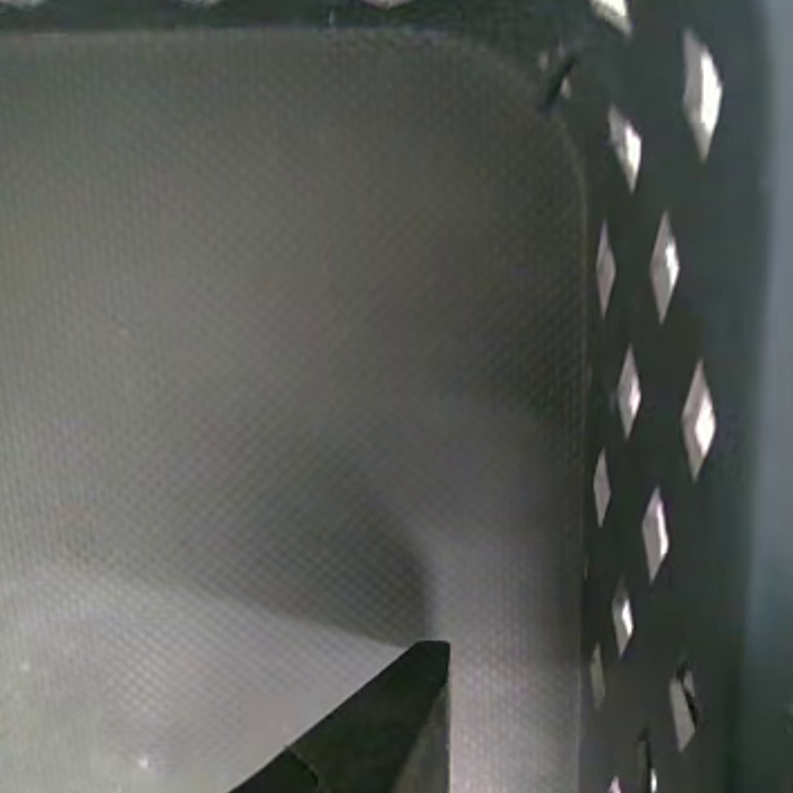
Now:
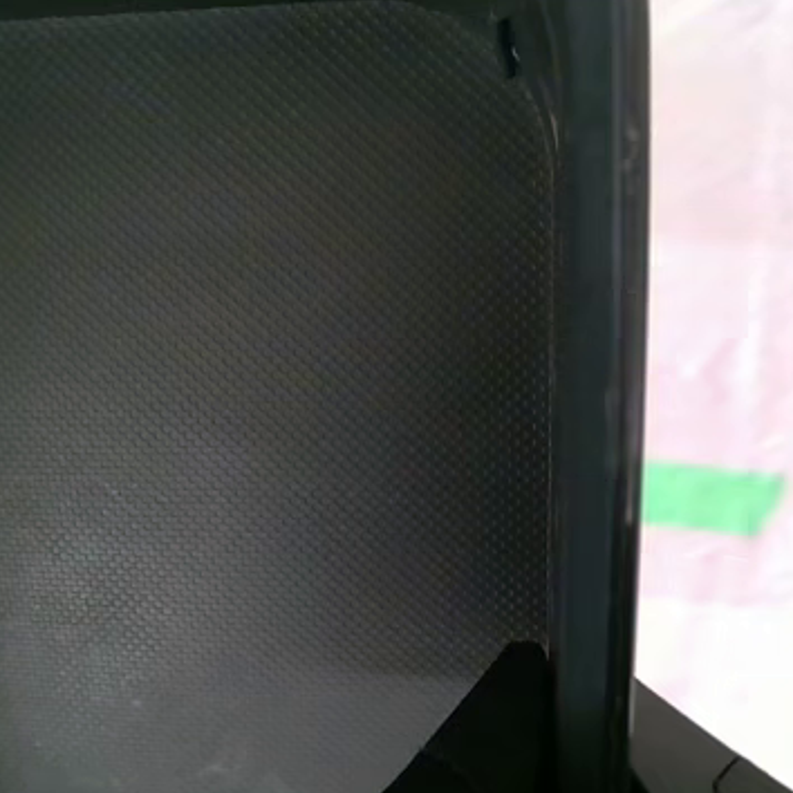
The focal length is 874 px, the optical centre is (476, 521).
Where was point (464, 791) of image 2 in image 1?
on the gripper
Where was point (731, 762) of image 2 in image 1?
on the gripper
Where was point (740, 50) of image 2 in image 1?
out of view
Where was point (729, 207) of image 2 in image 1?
out of view
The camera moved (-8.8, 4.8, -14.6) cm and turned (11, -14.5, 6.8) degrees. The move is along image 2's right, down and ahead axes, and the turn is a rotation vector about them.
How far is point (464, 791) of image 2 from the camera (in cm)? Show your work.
In image 1: it moves with the camera, so can't triangulate
Depth by eye: about 6.7 cm
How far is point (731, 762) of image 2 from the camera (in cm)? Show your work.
In image 1: it moves with the camera, so can't triangulate
Depth by eye: about 7.3 cm
